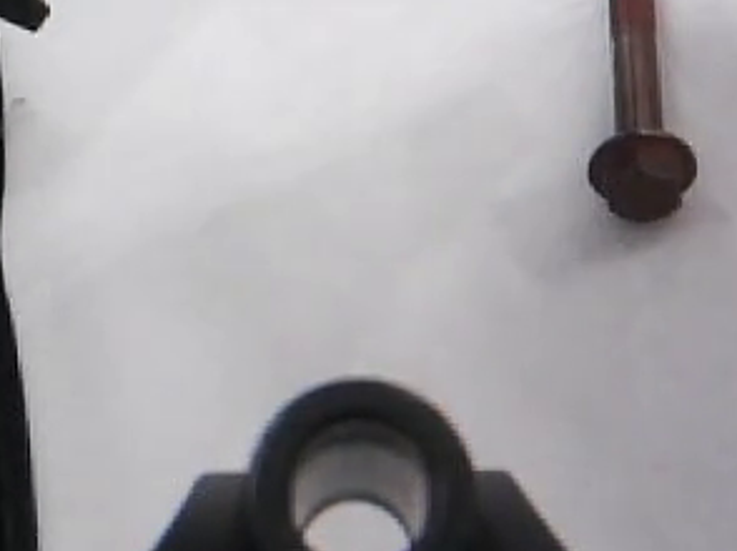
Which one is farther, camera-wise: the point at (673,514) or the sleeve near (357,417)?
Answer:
the point at (673,514)
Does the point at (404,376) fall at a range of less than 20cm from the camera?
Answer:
nope
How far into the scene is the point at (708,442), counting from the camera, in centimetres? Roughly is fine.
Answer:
22cm
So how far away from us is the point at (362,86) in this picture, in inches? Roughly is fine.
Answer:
12in
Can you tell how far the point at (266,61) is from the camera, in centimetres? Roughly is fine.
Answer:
32cm
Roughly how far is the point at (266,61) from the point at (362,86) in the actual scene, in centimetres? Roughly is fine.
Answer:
3cm
